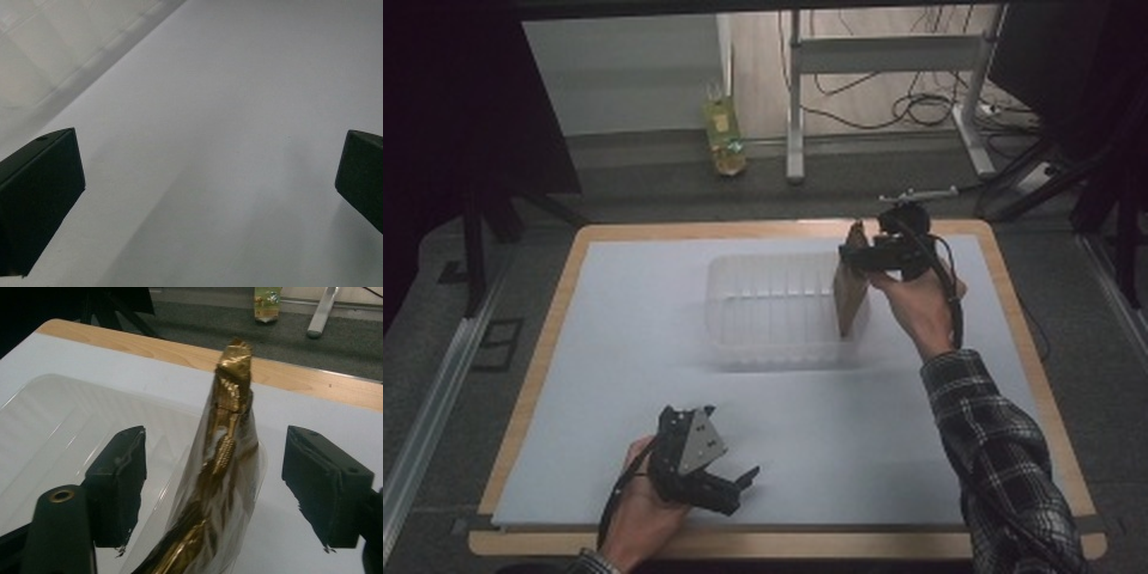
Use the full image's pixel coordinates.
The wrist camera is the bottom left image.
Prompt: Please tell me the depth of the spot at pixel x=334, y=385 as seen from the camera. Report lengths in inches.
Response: 12.9 in

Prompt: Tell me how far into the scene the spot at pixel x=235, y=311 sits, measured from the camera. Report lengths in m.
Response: 1.544 m

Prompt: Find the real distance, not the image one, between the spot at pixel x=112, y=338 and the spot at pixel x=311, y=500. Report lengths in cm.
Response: 45.9 cm

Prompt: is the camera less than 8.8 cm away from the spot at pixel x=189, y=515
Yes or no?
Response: yes

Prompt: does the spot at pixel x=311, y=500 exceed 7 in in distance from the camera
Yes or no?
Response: no

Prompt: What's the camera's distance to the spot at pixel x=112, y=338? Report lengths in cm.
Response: 46.3 cm

